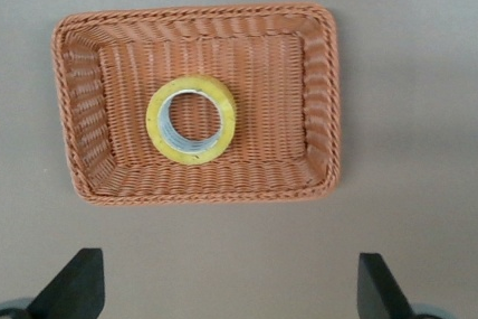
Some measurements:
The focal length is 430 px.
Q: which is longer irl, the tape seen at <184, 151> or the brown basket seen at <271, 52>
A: the brown basket
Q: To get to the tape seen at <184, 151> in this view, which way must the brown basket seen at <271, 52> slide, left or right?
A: left
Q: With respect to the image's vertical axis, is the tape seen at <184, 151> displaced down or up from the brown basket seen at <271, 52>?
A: down
